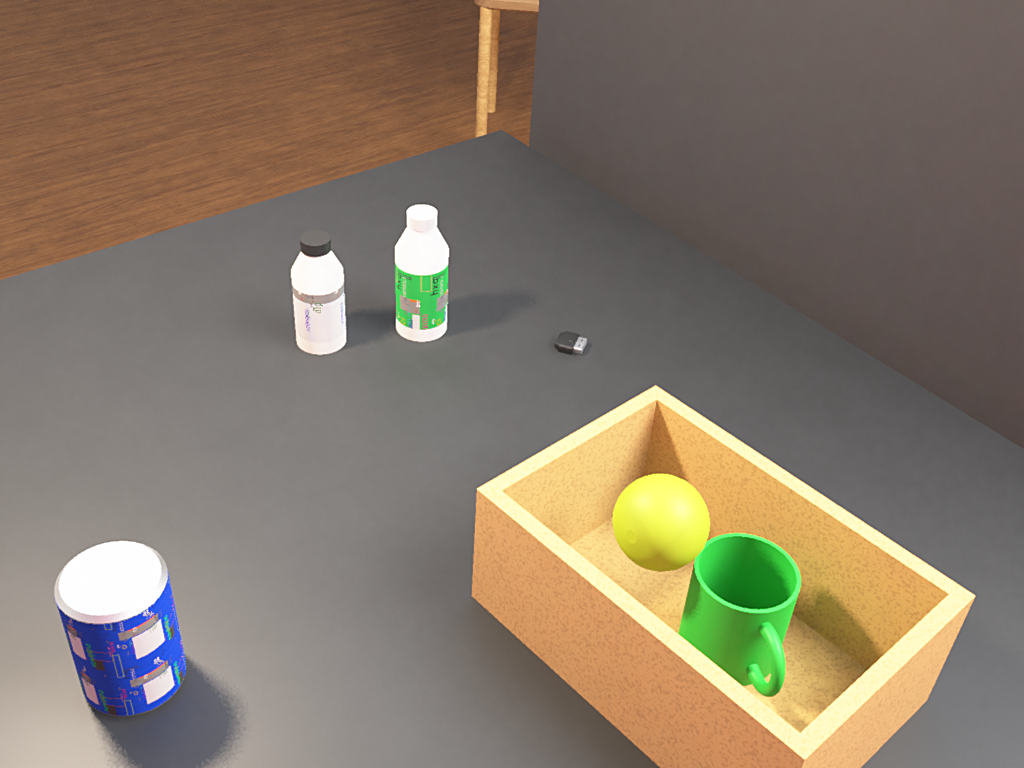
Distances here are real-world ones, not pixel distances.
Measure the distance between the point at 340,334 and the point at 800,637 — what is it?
1.789 ft

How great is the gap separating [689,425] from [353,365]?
38.5cm

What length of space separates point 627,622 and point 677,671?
4.6 cm

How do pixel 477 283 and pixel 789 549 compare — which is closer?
pixel 789 549

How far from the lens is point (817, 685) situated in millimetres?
858

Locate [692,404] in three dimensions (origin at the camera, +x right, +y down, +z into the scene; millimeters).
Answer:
(181, 21, 1124)

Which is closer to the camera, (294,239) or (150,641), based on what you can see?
(150,641)

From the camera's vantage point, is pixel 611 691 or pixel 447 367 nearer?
pixel 611 691

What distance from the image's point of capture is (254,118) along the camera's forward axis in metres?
3.054

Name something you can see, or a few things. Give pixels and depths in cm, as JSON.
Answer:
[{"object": "can", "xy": [121, 627], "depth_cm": 74.5}, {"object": "plug", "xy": [570, 343], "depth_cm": 117.6}]

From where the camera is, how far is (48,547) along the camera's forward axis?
92.8 centimetres

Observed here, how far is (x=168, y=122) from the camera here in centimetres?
300.7

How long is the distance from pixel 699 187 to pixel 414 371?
1.606 feet

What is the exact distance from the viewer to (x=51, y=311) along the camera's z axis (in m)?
1.188

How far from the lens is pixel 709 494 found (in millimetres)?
931

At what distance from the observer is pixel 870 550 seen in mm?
821

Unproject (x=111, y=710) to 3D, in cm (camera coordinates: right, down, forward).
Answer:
(-28.5, 23.2, 79.8)

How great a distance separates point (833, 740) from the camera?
699mm
